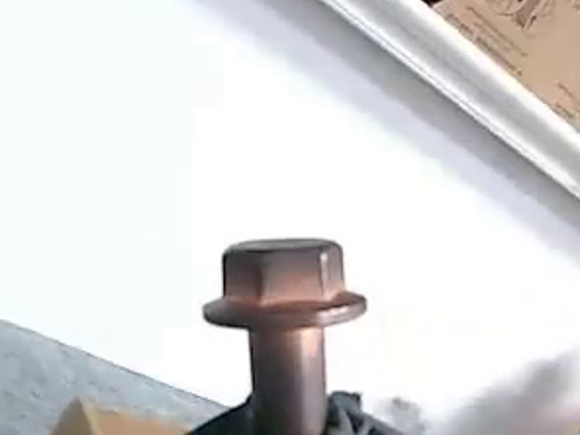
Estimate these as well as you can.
Next: point column 259, row 220 or the copper bolt @ column 283, row 318, which is closer to the camera?
The copper bolt @ column 283, row 318.
The copper bolt @ column 283, row 318 and point column 51, row 59: distance in mm? Roughly is fine. Say it as you would aloud.
Three hundred sixty-four millimetres.
Compute the depth of point column 48, row 367 in camera coordinates. Answer in mm. Roughly is fine. Say it as you would aloud.
Four hundred sixty-four millimetres.
How much more distant than point column 100, row 61 is point column 279, row 226 in mm? Roughly is fine. Say it as you would aloud.
Seventy-two millimetres.
Tell me how far into the scene point column 177, row 277 sits, measured from the camera. Answer in mm. Roughly is fine. Say it as you would aloud.
Five hundred ten millimetres.
